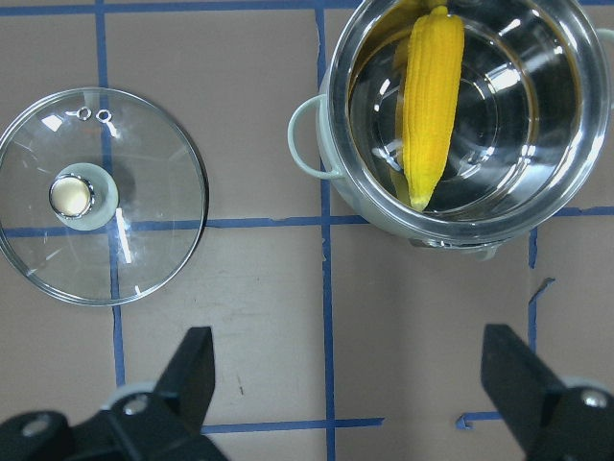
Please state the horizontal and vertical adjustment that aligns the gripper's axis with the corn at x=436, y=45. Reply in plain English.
Getting the TCP in line with the corn at x=436, y=45 takes 9.2 centimetres right and 15.0 centimetres up.
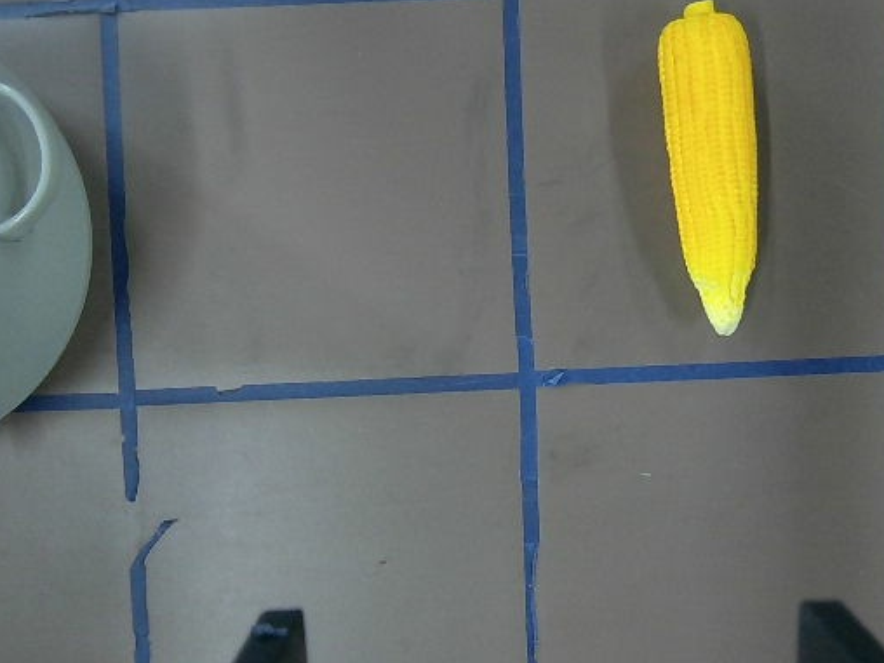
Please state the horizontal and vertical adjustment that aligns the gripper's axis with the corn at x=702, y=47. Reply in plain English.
Getting the TCP in line with the corn at x=702, y=47 takes 10.3 centimetres right and 18.4 centimetres up.
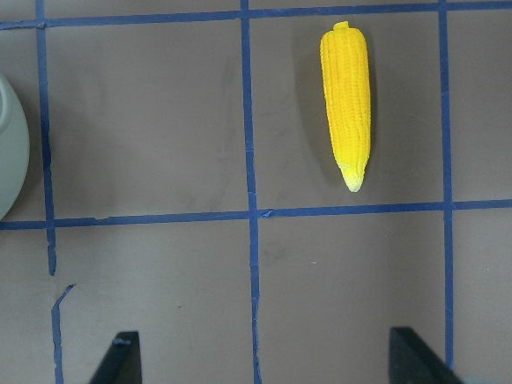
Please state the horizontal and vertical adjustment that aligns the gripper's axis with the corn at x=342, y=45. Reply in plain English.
Getting the TCP in line with the corn at x=342, y=45 takes 10.4 centimetres right and 18.5 centimetres up.
